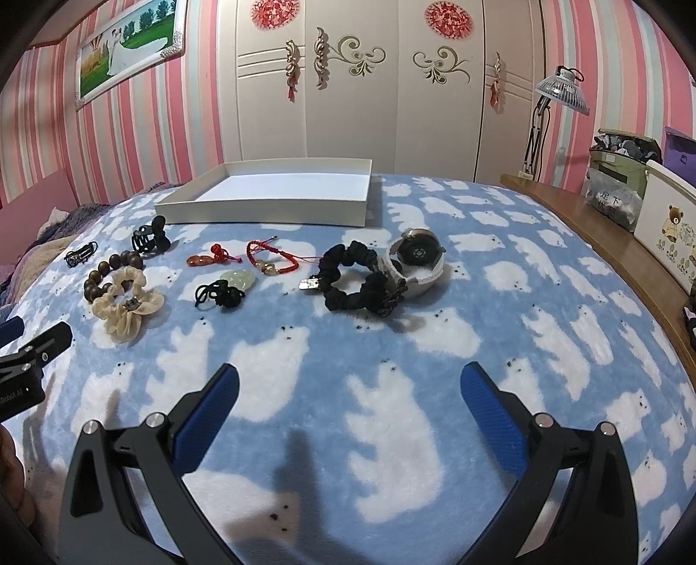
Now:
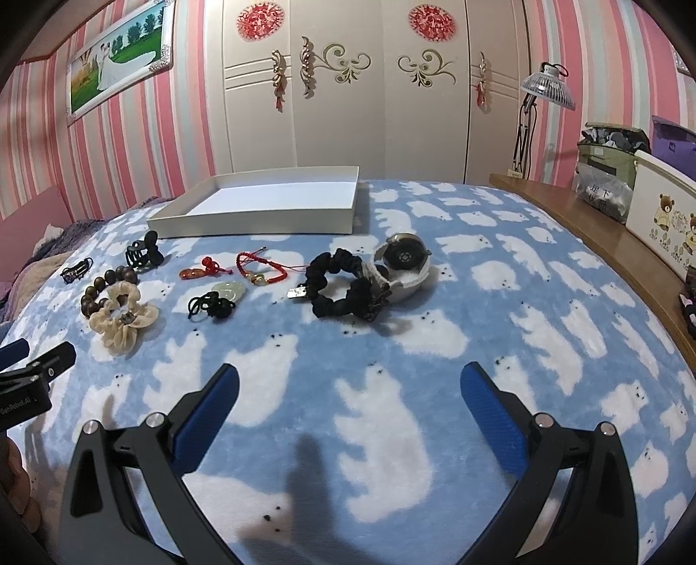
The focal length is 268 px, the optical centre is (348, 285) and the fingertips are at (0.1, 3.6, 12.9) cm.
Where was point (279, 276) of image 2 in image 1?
[290, 266]
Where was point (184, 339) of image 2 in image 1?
[190, 328]
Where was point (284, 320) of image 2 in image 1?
[295, 313]
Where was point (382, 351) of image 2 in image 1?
[395, 349]
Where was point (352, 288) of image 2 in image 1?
[367, 282]
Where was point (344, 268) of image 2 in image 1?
[358, 261]
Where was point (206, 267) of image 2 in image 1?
[215, 255]
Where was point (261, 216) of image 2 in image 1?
[272, 204]
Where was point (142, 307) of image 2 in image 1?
[148, 293]
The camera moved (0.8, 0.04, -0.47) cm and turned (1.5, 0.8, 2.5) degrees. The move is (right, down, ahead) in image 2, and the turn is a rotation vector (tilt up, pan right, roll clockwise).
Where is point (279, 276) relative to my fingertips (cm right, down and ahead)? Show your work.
Match in image 1: (290, 266)
Lens distortion: small
With the camera's turn undone = (290, 266) rotated by (-1.5, -0.8, -2.5) degrees = (286, 276)
Parallax in x = 286 - 279 = 7 px, too small to triangulate
Depth: about 26.6 cm
Right of the camera: about -7.0 cm
Down from the camera: about -1.0 cm
From the fingertips = (right, down, depth) - fingertips = (-7.0, -1.0, 26.6) - (0.1, 3.6, 12.9) = (-7.1, -4.6, 13.7) cm
Would closing now pinch that exact spot? no
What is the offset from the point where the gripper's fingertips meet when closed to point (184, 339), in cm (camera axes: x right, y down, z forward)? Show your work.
Match in image 1: (190, 328)
Lens distortion: too large to triangulate
Depth: about 19.4 cm
Right of the camera: about -14.0 cm
Down from the camera: about 4.6 cm
From the fingertips = (right, down, depth) - fingertips = (-14.0, 4.6, 19.4) - (0.1, 3.6, 12.9) = (-14.1, 1.0, 6.5) cm
Would closing now pinch that exact spot? no
